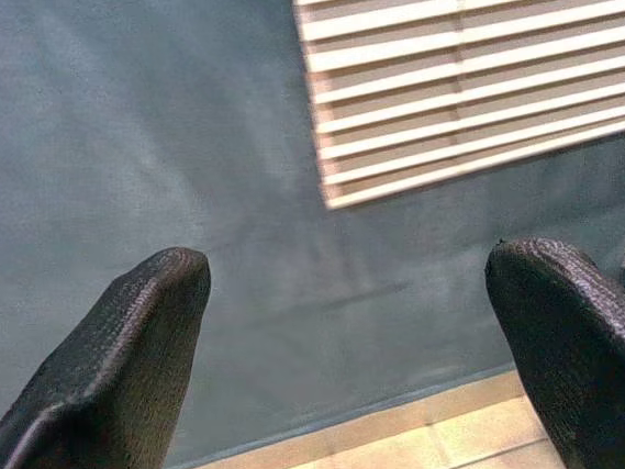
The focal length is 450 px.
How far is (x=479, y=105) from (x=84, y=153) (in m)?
0.377

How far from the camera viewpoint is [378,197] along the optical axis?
467mm

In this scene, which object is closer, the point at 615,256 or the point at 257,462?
the point at 615,256

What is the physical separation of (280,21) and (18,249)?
33.9cm

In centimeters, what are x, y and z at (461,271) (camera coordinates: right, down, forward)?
(20.8, 5.2, 62.2)

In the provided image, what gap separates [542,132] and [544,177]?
0.347ft

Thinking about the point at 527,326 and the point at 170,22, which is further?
the point at 170,22

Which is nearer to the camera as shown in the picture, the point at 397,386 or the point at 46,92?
the point at 46,92

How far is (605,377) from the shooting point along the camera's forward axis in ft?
0.205

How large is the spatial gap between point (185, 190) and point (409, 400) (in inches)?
22.29

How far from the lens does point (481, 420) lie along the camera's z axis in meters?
0.817

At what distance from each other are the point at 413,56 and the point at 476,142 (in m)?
0.120

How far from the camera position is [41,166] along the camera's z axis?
40.7cm

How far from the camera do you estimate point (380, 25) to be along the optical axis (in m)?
0.366

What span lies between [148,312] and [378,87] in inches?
14.36

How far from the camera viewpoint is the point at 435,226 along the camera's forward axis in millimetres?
558

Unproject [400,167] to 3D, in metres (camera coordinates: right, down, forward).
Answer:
(0.089, -0.068, 0.450)

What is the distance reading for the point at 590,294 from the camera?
6.7 centimetres

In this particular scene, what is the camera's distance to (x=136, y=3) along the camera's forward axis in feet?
1.148

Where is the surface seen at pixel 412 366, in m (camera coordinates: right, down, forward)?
(0.166, 0.219, 0.745)

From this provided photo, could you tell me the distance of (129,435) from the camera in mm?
66

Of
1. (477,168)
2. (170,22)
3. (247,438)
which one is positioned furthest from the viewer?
(247,438)

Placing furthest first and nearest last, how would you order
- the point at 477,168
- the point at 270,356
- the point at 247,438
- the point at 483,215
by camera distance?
1. the point at 247,438
2. the point at 270,356
3. the point at 483,215
4. the point at 477,168
